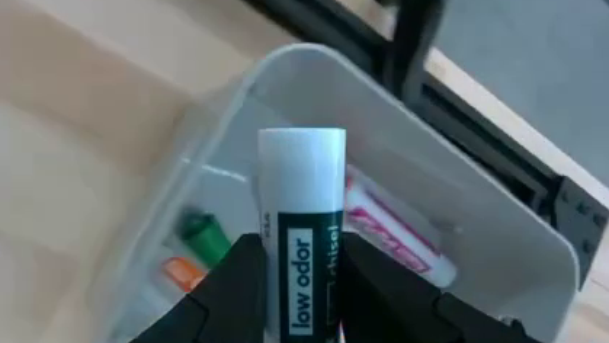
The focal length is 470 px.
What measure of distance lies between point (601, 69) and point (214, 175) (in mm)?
1946

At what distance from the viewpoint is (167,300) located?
0.215 m

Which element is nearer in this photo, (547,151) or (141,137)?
(141,137)

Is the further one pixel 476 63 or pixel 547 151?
pixel 476 63

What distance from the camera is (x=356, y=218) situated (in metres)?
0.247

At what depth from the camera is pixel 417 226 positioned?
10.60 inches

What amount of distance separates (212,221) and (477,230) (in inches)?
5.50

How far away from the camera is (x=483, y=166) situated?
30.3 centimetres

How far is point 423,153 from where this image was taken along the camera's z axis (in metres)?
0.198

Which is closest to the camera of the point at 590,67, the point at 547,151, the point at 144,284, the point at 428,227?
the point at 144,284

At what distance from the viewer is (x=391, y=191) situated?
254 mm

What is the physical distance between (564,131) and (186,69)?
70.19 inches

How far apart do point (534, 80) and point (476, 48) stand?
0.281 metres

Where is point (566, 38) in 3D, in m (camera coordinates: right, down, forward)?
(0.880, -0.449, 1.674)

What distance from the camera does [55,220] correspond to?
7.61 inches

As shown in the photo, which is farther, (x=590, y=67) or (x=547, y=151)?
(x=590, y=67)

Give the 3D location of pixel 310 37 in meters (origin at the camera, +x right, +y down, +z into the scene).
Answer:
(0.002, -0.066, 0.235)

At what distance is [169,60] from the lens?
211 mm

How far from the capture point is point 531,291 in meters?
0.249

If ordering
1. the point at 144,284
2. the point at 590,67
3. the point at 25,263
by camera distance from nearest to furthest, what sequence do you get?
the point at 25,263
the point at 144,284
the point at 590,67

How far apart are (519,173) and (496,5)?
1379 mm

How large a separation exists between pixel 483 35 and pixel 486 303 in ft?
4.570

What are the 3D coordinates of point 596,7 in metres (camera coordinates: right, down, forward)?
(1.014, -0.569, 1.735)
